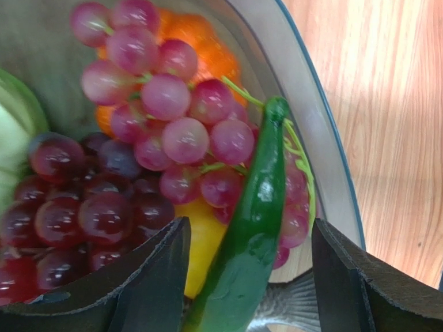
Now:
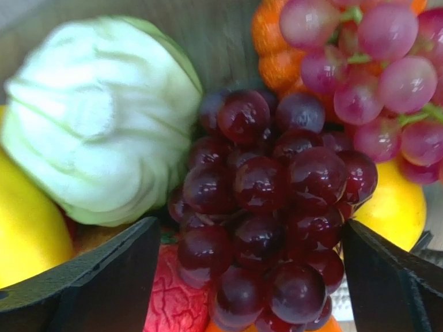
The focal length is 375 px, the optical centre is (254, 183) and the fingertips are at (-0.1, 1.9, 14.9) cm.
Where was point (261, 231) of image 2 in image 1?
[60, 264]
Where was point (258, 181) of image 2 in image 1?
[57, 219]
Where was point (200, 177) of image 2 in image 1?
[13, 213]
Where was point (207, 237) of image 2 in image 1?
[9, 269]
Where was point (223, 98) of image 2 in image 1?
[41, 142]
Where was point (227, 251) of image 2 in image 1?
[29, 282]
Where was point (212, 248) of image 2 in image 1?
[13, 279]
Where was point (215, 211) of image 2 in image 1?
[27, 244]
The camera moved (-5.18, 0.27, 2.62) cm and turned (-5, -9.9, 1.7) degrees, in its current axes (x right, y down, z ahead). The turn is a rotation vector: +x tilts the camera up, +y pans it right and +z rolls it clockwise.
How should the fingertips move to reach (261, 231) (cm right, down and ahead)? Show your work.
Match in image 1: (60, 264)
Lens distortion: small
Without the rotation = (60, 264) rotated by (5, 9.9, -1.7) degrees = (140, 230)
Disparity in x = 140 - 261 = -121 px
Pixels from centre = 140 - 254 = -114 px
Depth = (focal length · move right - pixels from centre · move ahead) / disparity = (375 · (-5.18) - (-114) · 2.62) / (-121) = (-1942.5 - (-298.68)) / (-121) = -1643.82 / (-121) = 13.6 cm
Right of the camera = (x - centre x) · depth / focal length = (261 - 254) · 13.6 / 375 = 0.3 cm
Down from the camera = (y - centre y) · depth / focal length = (231 - 183) · 13.6 / 375 = 1.7 cm
Offset = (right, down, depth) - fingertips = (0.3, 1.7, 13.6) - (-0.1, 1.9, 14.9) = (0.4, -0.2, -1.3) cm
Would the fingertips close on that exact spot? maybe
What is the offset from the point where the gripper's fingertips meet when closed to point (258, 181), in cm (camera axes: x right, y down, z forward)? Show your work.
Match in image 1: (57, 219)
Lens distortion: small
Without the rotation = (57, 219) rotated by (5, 9.9, -1.7) degrees = (135, 189)
Disparity in x = 135 - 258 = -123 px
Pixels from centre = 135 - 254 = -119 px
Depth = (focal length · move right - pixels from centre · move ahead) / disparity = (375 · (-5.18) - (-119) · 2.62) / (-123) = (-1942.5 - (-311.78)) / (-123) = -1630.72 / (-123) = 13.3 cm
Right of the camera = (x - centre x) · depth / focal length = (258 - 254) · 13.3 / 375 = 0.1 cm
Down from the camera = (y - centre y) · depth / focal length = (181 - 183) · 13.3 / 375 = -0.1 cm
Offset = (right, down, depth) - fingertips = (0.1, -0.1, 13.3) - (-0.1, 1.9, 14.9) = (0.2, -2.0, -1.6) cm
Would the fingertips close on that exact spot? no
